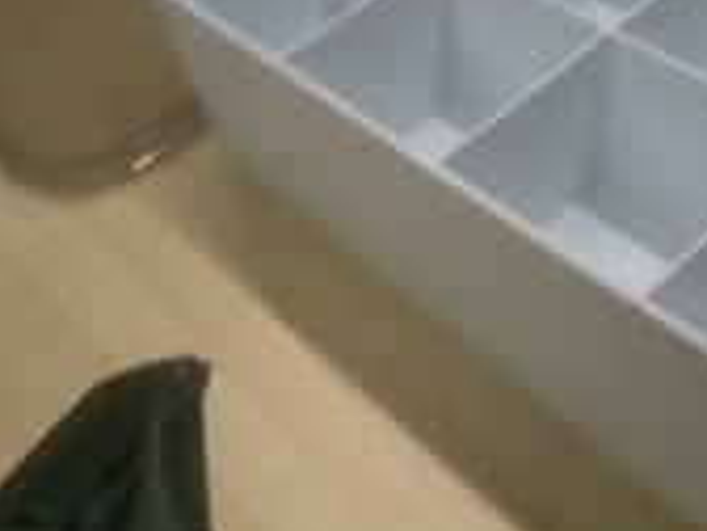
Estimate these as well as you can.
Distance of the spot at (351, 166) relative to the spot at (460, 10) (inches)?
About 3.5 in.

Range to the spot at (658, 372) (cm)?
I'd say 16.8 cm.

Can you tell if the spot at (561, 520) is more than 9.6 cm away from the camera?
yes

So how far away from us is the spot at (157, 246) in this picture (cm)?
It's 29.8 cm away.

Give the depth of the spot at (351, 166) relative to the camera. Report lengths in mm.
The camera is 221 mm from the spot at (351, 166).

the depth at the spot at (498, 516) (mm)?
It's roughly 221 mm from the lens.

